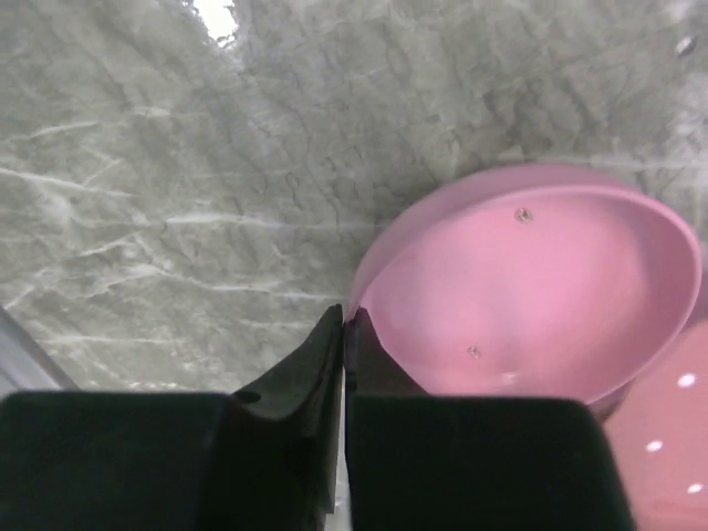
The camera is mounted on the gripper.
> For this image, determine the depth of the point at 247,77. In centimetres, please. Digits only.
13.0
> For this image, determine the depth of the point at 365,225. In centimetres, please. Digits only.
15.4
> For this image, determine the depth of the point at 156,357. In centimetres, please. Digits only.
18.3
